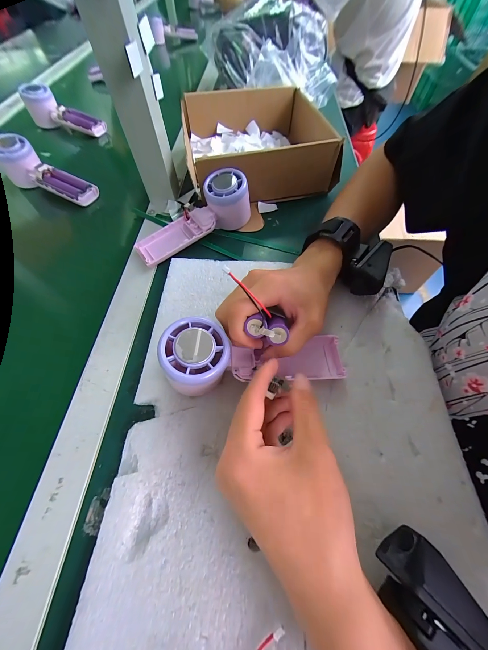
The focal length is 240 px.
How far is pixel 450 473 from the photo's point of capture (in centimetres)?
19.0

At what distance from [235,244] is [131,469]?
27.7 centimetres

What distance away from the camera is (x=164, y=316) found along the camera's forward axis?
25.9 cm

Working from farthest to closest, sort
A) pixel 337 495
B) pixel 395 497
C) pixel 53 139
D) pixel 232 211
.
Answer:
pixel 53 139, pixel 232 211, pixel 395 497, pixel 337 495

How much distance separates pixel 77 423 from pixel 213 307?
0.169 metres

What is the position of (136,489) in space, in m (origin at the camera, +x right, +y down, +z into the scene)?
(-0.084, 0.129, 0.186)

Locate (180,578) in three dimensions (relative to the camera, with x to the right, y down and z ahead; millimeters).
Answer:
(-44, 173, 162)

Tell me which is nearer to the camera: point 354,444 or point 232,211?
point 354,444

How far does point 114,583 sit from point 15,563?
0.080m

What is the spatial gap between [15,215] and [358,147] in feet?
4.493

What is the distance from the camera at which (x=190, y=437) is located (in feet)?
0.670

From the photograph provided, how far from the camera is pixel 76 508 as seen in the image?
0.189 metres

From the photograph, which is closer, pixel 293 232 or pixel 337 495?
pixel 337 495

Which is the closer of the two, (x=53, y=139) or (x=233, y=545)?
(x=233, y=545)

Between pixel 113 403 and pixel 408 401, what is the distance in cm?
27.6

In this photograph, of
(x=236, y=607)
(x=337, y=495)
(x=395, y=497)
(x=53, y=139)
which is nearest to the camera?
(x=337, y=495)

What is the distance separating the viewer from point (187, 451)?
0.199 metres

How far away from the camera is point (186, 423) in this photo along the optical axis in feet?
0.684

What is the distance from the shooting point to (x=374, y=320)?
0.845 ft

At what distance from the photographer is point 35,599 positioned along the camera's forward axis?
0.547 feet

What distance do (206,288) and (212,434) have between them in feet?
0.520

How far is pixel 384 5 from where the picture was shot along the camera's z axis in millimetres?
767

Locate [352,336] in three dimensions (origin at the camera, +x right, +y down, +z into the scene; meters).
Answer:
(0.113, 0.012, 0.249)
